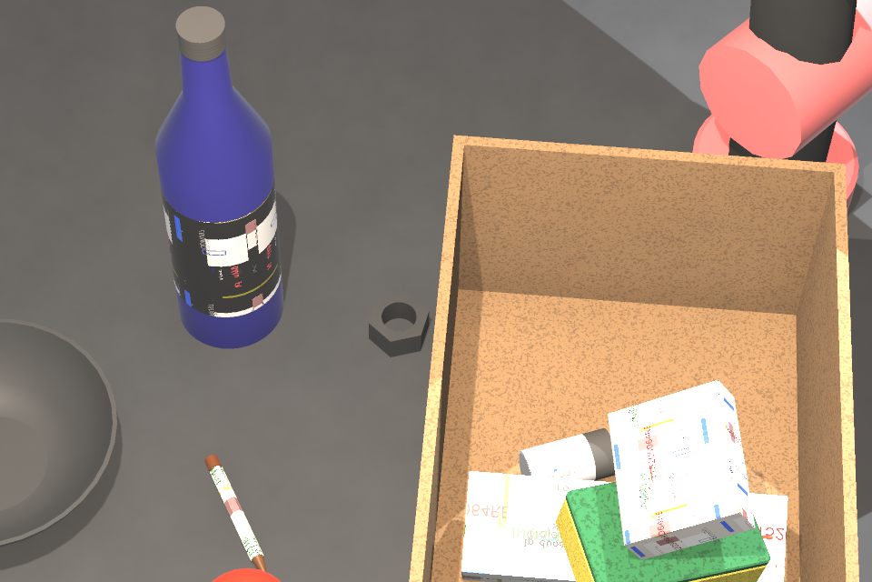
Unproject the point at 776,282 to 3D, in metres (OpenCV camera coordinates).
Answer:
(0.241, -0.006, 1.537)

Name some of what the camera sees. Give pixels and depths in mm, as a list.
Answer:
- battery (571,457): 1459 mm
- pencil (235,511): 1461 mm

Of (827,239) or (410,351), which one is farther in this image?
(410,351)

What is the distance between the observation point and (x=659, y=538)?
4.272ft

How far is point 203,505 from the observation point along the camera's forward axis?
4.835 feet

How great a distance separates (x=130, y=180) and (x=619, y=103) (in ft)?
1.252

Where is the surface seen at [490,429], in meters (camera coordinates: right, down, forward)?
(0.038, 0.096, 1.508)

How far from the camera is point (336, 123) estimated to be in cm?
166.7

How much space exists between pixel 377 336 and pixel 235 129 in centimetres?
22.6

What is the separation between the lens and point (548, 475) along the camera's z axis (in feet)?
4.774

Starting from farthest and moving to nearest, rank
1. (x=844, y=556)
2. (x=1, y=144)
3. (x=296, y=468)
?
(x=1, y=144) > (x=296, y=468) > (x=844, y=556)

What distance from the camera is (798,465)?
1492 mm

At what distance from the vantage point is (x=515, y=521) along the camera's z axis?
138.4 cm

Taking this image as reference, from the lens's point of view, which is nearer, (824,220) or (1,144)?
(824,220)

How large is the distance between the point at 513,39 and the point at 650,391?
0.343 metres

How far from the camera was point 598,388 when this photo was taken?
1529 millimetres

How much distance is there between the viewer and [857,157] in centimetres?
161.5

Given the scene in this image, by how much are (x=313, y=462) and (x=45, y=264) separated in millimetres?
261
